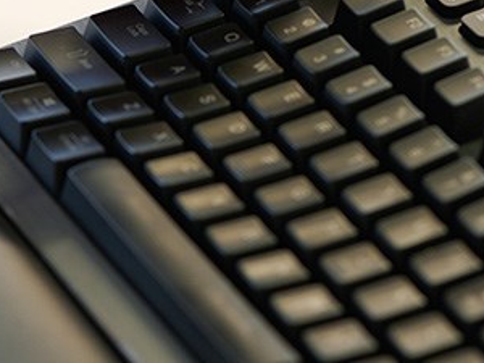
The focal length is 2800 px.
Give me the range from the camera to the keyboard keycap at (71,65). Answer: About 87.4 centimetres
